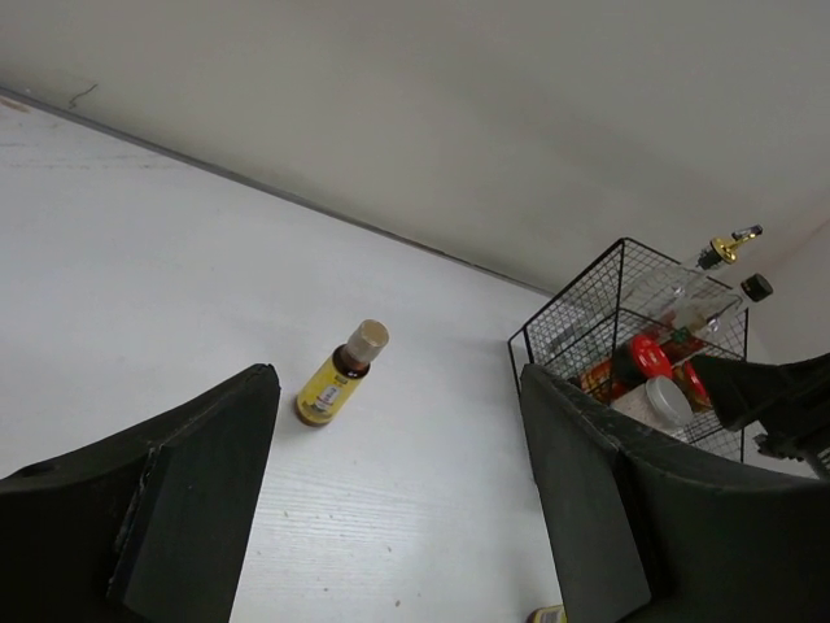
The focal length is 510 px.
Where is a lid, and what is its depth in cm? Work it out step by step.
Pixel: (370, 338)
Endpoints: (354, 358), (381, 323)
Apparent span = sqrt((381 - 354)^2 + (358 - 323)^2) = 44 px
Actual span ≈ 3.8 cm
Distance = focal length * actual span / apparent span = 510 * 3.8 / 44 = 44.0 cm
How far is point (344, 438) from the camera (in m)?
0.534
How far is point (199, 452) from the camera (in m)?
0.095
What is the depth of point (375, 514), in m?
0.501
